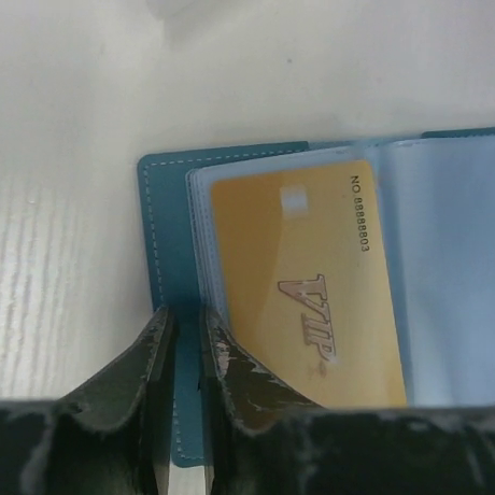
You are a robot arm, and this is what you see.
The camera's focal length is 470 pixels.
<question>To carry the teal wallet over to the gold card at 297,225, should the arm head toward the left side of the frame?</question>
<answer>yes</answer>
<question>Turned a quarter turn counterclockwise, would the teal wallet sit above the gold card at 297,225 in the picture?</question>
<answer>yes</answer>
